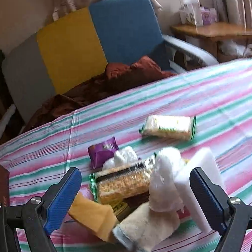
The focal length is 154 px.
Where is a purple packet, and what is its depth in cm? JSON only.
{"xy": [103, 152], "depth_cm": 27.1}
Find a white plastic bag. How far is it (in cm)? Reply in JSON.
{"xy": [164, 181], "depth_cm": 15.2}
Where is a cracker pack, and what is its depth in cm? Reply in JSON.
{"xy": [123, 182], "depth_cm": 19.2}
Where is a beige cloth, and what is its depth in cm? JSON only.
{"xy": [148, 227], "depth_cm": 14.8}
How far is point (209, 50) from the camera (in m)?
0.763
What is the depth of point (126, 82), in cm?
52.7
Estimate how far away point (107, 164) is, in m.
0.236
